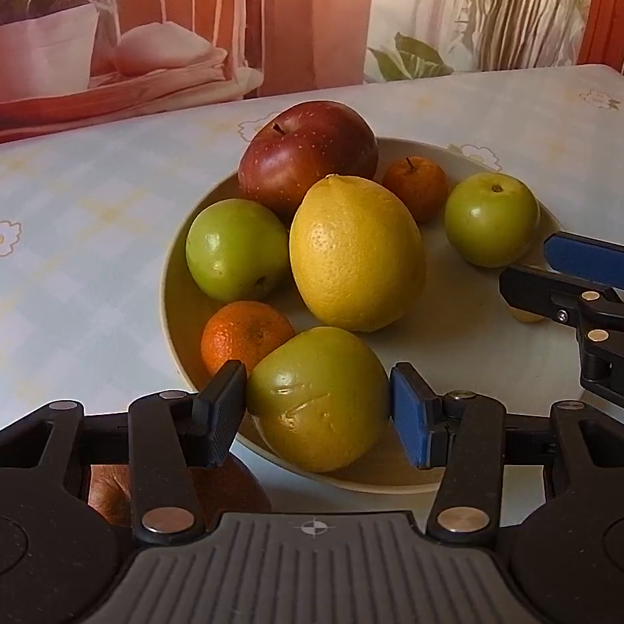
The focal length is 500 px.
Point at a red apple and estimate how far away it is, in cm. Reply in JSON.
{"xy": [305, 156], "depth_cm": 21.7}
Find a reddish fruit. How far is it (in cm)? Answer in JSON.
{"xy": [218, 491], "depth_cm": 12.0}
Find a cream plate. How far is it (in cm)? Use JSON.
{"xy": [460, 337], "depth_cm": 21.8}
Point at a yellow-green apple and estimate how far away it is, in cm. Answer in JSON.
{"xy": [319, 391], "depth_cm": 13.4}
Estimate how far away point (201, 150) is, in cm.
31.7
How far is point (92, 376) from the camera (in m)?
0.203
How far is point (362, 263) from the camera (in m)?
0.183
